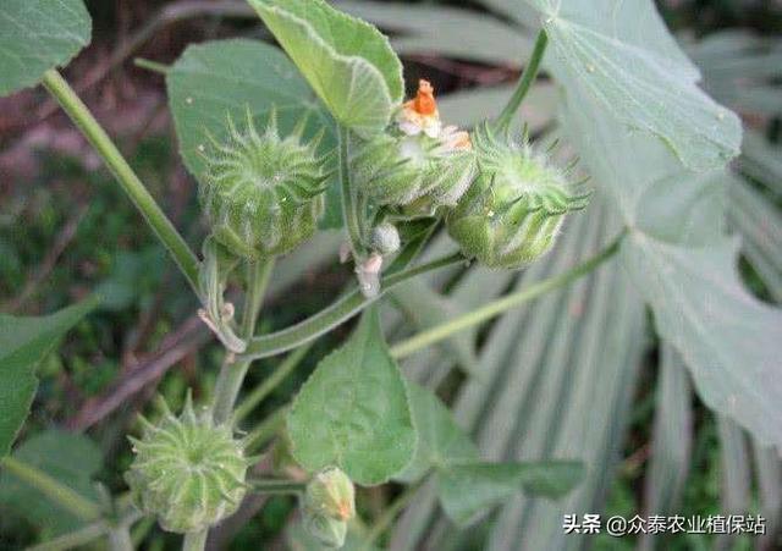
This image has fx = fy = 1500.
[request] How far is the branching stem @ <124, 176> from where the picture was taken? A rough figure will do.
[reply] roughly 21 centimeters
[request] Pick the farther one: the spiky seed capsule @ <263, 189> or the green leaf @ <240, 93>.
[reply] the green leaf
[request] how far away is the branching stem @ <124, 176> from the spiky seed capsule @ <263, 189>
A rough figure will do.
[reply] roughly 3 centimeters
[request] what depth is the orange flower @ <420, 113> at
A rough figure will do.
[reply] roughly 19 centimeters
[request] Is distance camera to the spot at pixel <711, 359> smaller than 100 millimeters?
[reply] no
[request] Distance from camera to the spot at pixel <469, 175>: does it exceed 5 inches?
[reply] yes
